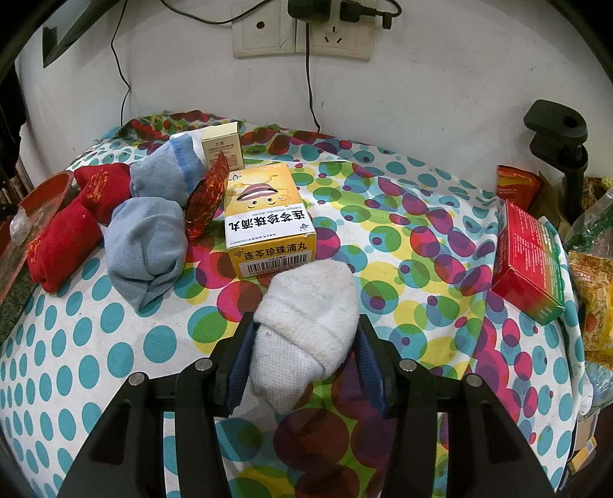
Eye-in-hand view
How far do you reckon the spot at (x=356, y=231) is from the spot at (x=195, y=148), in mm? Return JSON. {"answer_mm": 153}
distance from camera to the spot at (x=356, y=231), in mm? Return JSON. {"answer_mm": 170}
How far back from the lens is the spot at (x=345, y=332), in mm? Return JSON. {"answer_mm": 95}
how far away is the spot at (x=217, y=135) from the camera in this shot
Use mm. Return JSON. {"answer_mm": 148}
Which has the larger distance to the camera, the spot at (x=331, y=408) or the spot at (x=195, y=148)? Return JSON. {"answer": "spot at (x=195, y=148)"}
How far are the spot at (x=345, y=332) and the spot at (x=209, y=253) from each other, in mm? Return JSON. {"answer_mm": 110}
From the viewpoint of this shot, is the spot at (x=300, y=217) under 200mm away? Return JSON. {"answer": true}
